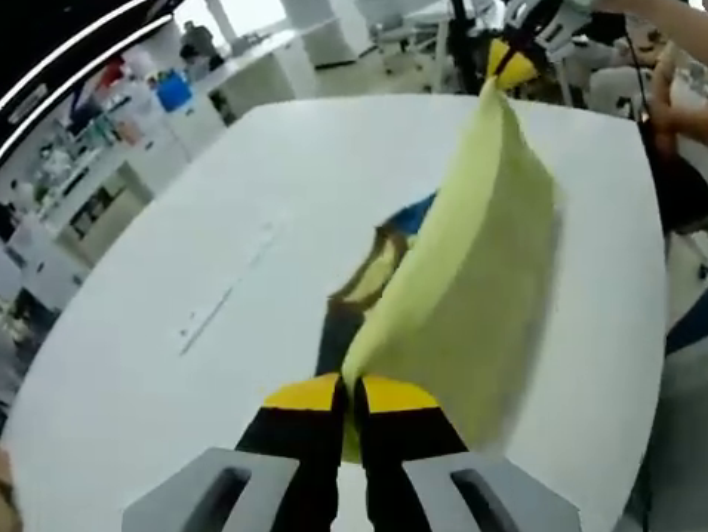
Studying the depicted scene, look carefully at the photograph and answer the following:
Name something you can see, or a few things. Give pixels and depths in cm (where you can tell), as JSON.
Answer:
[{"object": "garment", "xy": [473, 266]}, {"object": "white table", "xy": [187, 340], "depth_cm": 42.9}]

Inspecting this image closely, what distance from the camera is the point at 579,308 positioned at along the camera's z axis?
0.273m

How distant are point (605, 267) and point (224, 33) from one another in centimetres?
633.8

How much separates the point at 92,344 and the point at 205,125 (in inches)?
81.37

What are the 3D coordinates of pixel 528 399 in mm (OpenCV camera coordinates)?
(163, 128, 244)

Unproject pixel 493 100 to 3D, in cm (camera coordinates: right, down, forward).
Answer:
(13.6, -15.7, 25.0)

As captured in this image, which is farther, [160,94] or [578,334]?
[160,94]

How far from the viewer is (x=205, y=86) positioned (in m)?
2.183

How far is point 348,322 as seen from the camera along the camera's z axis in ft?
1.186

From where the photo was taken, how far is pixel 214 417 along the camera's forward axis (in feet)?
1.101

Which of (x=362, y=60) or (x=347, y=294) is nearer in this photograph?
(x=347, y=294)

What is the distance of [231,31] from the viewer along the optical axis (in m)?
4.223

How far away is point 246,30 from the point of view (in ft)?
13.560

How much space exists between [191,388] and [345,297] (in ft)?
0.830

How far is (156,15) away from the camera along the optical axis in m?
3.672

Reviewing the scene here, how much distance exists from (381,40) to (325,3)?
119.9 centimetres

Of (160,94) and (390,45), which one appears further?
(390,45)

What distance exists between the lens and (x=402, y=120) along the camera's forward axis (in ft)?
2.027
